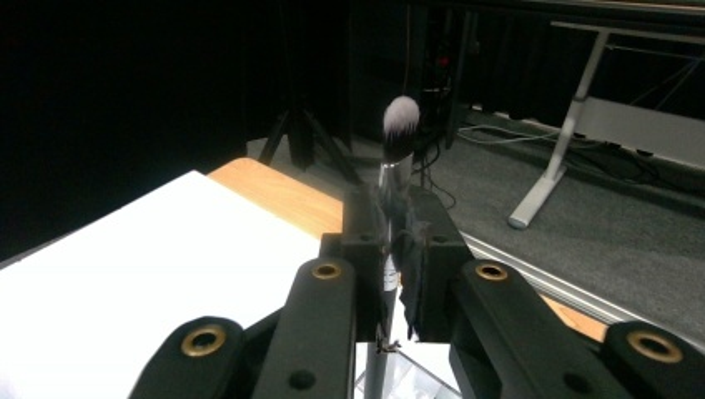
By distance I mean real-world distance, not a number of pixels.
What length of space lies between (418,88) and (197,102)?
823 millimetres

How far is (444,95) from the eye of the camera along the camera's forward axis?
1.718 metres

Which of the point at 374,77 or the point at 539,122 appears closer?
the point at 374,77

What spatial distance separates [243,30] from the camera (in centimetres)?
126.6

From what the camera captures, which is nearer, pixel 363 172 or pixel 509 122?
pixel 363 172

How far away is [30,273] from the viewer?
16.90 inches

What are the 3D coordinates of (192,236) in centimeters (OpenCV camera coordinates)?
(-20.9, 5.0, 47.2)

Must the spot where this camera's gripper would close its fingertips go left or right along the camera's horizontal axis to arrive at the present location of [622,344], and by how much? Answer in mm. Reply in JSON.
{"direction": "right", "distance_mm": 32}

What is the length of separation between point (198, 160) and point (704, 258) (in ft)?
5.850

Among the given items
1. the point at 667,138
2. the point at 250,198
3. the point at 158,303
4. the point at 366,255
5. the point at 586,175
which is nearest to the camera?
the point at 366,255

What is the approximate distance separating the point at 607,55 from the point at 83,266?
1.699 metres

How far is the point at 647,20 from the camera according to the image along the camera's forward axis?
0.728m

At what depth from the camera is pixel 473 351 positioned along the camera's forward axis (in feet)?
0.221

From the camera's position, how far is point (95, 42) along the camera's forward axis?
2.873ft

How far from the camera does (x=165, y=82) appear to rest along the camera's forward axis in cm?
105.8

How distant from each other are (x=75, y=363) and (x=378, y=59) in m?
1.324

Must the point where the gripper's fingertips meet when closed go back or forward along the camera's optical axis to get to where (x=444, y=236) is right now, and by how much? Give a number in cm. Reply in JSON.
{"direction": "back", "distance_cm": 3.4}

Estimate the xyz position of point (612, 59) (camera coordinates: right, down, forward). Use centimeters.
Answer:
(103.0, -55.3, 141.6)

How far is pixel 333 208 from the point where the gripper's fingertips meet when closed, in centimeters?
43.3

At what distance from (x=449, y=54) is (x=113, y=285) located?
5.352ft

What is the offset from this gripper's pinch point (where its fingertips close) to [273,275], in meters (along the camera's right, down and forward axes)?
(-0.100, 0.082, 0.308)

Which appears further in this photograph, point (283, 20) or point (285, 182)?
point (283, 20)

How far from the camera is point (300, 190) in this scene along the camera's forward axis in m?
0.581

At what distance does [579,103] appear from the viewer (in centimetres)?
134.6

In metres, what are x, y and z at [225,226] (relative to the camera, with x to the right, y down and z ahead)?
(-0.170, 0.038, 0.486)

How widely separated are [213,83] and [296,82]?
365 mm

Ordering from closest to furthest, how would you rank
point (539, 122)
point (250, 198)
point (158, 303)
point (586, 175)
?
1. point (158, 303)
2. point (250, 198)
3. point (586, 175)
4. point (539, 122)
